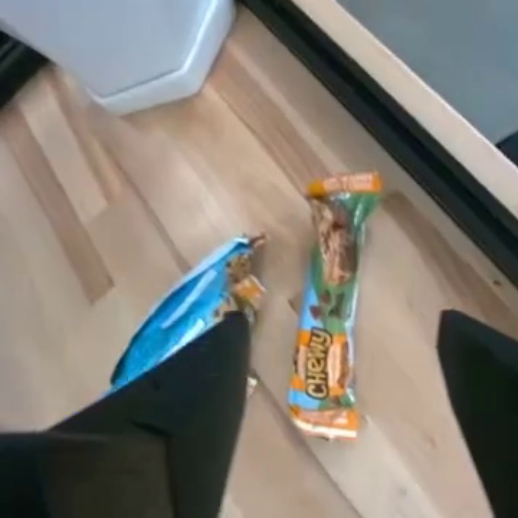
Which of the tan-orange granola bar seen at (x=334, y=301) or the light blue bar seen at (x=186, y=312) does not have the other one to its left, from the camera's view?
the light blue bar
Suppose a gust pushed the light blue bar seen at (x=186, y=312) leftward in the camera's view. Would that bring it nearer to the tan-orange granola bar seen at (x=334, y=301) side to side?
no
